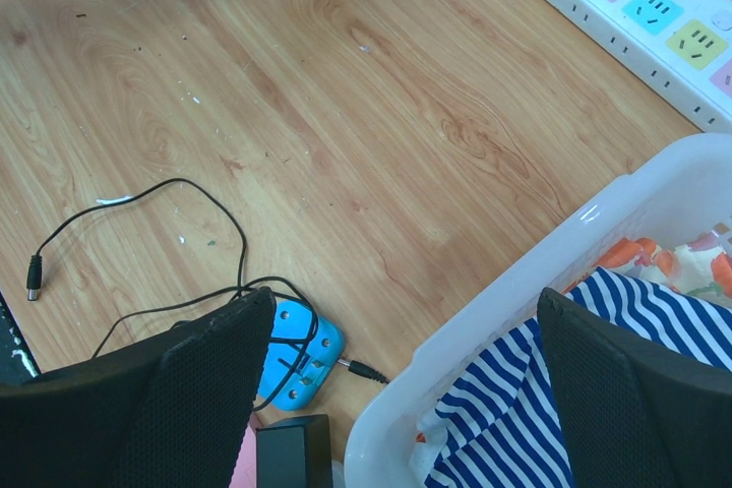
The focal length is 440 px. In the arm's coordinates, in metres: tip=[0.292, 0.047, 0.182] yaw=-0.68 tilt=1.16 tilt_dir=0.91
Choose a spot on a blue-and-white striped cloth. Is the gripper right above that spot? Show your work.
Blue-and-white striped cloth: pixel (496, 427)
Spot straight below the gripper: (421, 337)
Error right in the picture ≈ 0.043 m
Error up in the picture ≈ -0.053 m
Picture right, in the arm's axes = (cos(yaw), sin(yaw)) = (cos(-0.68), sin(-0.68)) = (0.778, -0.629)
Picture up, in the arm's axes = (-sin(yaw), cos(yaw)) = (0.629, 0.778)
Move = error right × picture right + error up × picture up = 0.043 × (0.778, -0.629) + (-0.053) × (0.629, 0.778) = (0.000, -0.068) m
New position = tip + move = (0.292, 0.047) + (0.000, -0.068) = (0.292, -0.021) m
Distance to move = √(0.000² + (-0.068)²) = 0.068 m
Lined up (within 0.02 m)? 0.068 ≥ 0.02, so no
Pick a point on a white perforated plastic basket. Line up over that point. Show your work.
White perforated plastic basket: pixel (715, 183)
Spot straight below the gripper: (421, 337)
Error right in the picture ≈ 0.159 m
Error up in the picture ≈ 0.073 m
Picture right, in the arm's axes = (cos(yaw), sin(yaw)) = (cos(-0.68), sin(-0.68)) = (0.778, -0.629)
Picture up, in the arm's axes = (-sin(yaw), cos(yaw)) = (0.629, 0.778)
Move = error right × picture right + error up × picture up = 0.159 × (0.778, -0.629) + 0.073 × (0.629, 0.778) = (0.170, -0.043) m
New position = tip + move = (0.292, 0.047) + (0.170, -0.043) = (0.462, 0.004) m
Distance to move = √(0.170² + (-0.043)²) = 0.175 m
Lined up before moving (within 0.02 m)? 0.175 ≥ 0.02, so no
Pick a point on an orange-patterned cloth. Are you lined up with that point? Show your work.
Orange-patterned cloth: pixel (696, 269)
Spot straight below the gripper: (421, 337)
Error right in the picture ≈ 0.160 m
Error up in the picture ≈ 0.033 m
Picture right, in the arm's axes = (cos(yaw), sin(yaw)) = (cos(-0.68), sin(-0.68)) = (0.778, -0.629)
Picture up, in the arm's axes = (-sin(yaw), cos(yaw)) = (0.629, 0.778)
Move = error right × picture right + error up × picture up = 0.160 × (0.778, -0.629) + 0.033 × (0.629, 0.778) = (0.145, -0.075) m
New position = tip + move = (0.292, 0.047) + (0.145, -0.075) = (0.437, -0.028) m
Distance to move = √(0.145² + (-0.075)²) = 0.163 m
Lined up (within 0.02 m)? 0.163 ≥ 0.02, so no
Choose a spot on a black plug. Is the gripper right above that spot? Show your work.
Black plug: pixel (35, 268)
Spot straight below the gripper: (421, 337)
Error right in the picture ≈ -0.298 m
Error up in the picture ≈ 0.050 m
Picture right, in the arm's axes = (cos(yaw), sin(yaw)) = (cos(-0.68), sin(-0.68)) = (0.778, -0.629)
Picture up, in the arm's axes = (-sin(yaw), cos(yaw)) = (0.629, 0.778)
Move = error right × picture right + error up × picture up = -0.298 × (0.778, -0.629) + 0.050 × (0.629, 0.778) = (-0.200, 0.226) m
New position = tip + move = (0.292, 0.047) + (-0.200, 0.226) = (0.092, 0.273) m
Distance to move = √((-0.200)² + 0.226²) = 0.302 m
Lined up (within 0.02 m)? 0.302 ≥ 0.02, so no
